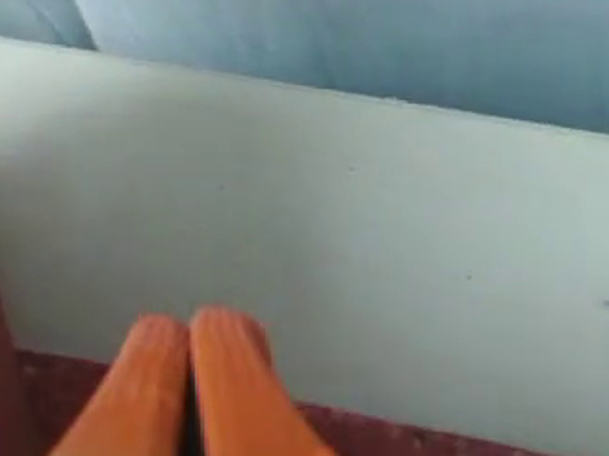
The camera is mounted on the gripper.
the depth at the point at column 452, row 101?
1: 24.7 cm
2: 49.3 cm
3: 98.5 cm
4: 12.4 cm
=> 1
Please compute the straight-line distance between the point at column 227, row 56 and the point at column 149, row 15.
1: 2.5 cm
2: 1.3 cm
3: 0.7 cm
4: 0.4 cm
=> 1
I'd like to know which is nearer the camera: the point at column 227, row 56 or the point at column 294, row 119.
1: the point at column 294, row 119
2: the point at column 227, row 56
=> 1
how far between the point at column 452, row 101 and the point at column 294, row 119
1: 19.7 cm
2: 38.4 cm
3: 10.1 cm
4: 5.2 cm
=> 4
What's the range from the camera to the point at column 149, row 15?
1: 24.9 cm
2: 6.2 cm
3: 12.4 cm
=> 1
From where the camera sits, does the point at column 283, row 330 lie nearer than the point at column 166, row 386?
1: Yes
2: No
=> 2
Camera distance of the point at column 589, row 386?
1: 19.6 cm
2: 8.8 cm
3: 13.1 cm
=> 1
